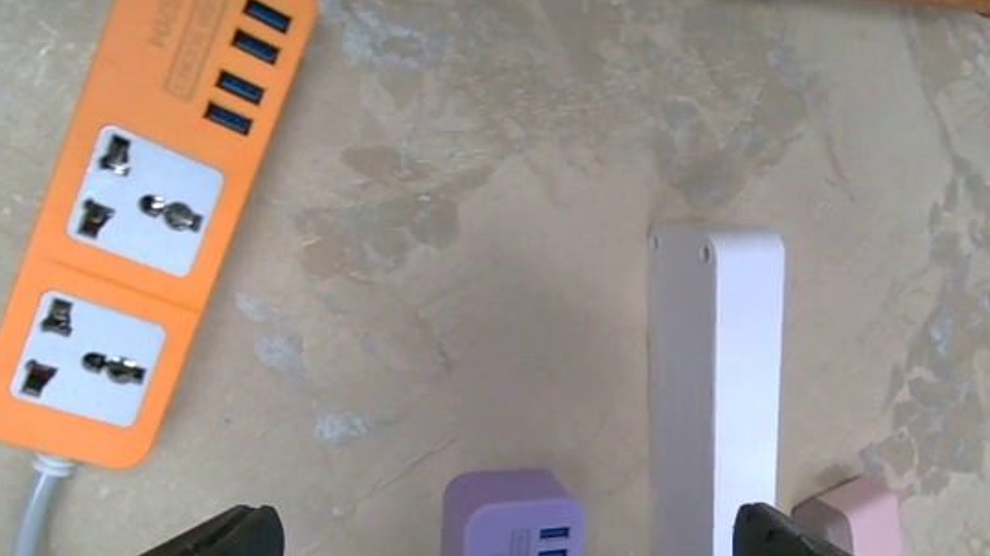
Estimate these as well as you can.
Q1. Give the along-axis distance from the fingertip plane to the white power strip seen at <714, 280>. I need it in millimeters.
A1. Roughly 138mm.

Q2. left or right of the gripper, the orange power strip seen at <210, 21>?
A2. Left.

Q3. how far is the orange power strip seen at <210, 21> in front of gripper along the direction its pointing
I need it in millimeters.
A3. Roughly 142mm.

